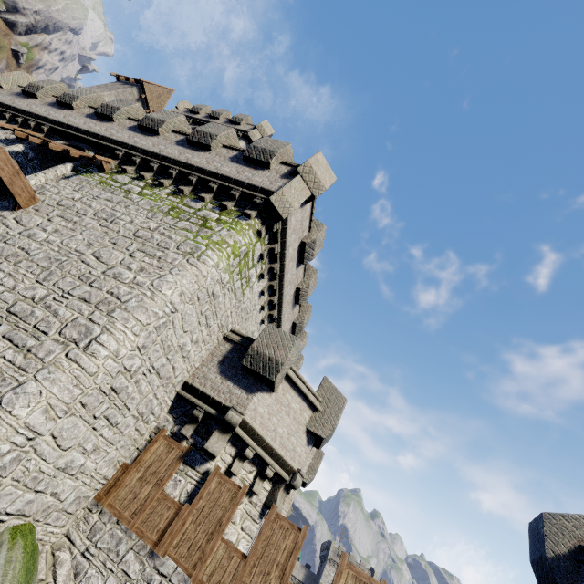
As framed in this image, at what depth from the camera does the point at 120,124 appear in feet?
47.0

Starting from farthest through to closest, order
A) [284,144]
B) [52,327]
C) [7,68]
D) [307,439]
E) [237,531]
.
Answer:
[7,68] → [284,144] → [307,439] → [237,531] → [52,327]

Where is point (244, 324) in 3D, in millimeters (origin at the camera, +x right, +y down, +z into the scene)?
(-2011, 1360, 12258)

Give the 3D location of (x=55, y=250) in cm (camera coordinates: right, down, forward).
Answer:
(-679, -119, 838)

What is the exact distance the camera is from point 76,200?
10258mm

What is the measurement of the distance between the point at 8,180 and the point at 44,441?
8.21m

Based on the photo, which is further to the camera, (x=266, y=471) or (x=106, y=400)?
(x=266, y=471)

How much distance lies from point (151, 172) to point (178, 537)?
1223 centimetres

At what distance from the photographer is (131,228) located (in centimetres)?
932

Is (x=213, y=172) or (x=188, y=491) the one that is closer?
(x=188, y=491)

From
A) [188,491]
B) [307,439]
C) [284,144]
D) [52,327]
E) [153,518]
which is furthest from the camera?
[284,144]

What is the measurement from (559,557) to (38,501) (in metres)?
14.2

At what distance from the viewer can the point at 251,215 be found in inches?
396

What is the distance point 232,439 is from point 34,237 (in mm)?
8559

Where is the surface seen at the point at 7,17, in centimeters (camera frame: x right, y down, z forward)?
(-6729, -6491, 6912)

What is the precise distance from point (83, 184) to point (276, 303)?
897cm

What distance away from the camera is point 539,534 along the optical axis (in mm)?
9492

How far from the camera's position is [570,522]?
369 inches

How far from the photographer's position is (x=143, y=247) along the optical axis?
8.70 m

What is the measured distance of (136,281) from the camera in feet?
25.4

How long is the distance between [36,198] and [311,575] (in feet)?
288

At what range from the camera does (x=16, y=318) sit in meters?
6.68

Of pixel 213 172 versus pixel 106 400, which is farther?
pixel 213 172
